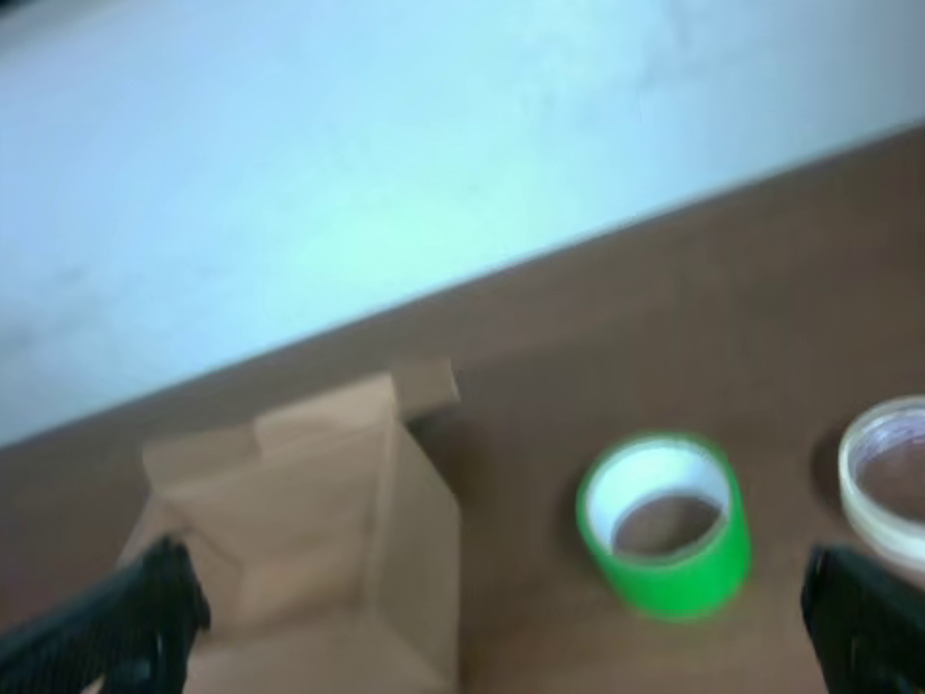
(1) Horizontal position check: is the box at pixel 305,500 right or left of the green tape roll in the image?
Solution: left
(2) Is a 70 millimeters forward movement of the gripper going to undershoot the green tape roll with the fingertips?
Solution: Yes
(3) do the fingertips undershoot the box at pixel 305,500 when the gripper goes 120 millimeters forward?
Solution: Yes
